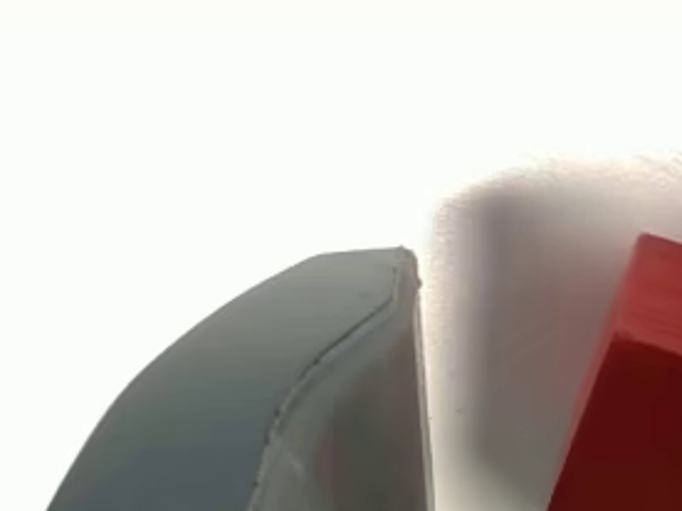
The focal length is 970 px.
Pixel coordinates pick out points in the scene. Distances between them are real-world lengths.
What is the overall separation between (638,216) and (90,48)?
0.328 feet

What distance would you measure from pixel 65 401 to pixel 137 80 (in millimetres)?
78

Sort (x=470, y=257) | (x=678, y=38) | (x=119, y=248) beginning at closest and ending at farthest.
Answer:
(x=678, y=38) → (x=470, y=257) → (x=119, y=248)

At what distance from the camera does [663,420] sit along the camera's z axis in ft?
0.38

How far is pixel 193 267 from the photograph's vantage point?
188mm

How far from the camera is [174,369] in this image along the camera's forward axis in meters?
0.10

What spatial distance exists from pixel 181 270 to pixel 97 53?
1.66 inches

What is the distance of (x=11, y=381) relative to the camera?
0.22 m

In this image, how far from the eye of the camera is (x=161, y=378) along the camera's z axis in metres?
0.10

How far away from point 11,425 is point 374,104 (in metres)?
0.12

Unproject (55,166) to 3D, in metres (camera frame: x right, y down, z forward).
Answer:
(-0.055, -0.017, 0.191)

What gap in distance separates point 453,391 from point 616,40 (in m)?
0.07

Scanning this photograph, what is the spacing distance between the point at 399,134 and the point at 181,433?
0.279 feet

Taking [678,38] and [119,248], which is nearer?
[678,38]

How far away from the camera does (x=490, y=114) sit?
0.15m

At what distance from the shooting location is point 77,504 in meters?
0.08

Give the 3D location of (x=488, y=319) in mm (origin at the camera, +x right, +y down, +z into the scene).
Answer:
(27, 12, 172)

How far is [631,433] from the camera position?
0.385 ft

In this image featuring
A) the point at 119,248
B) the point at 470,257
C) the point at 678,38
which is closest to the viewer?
the point at 678,38

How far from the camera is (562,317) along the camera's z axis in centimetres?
16.4

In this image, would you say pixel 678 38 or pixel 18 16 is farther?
pixel 18 16

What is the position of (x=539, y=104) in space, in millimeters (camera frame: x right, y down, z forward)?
(31, -23, 151)
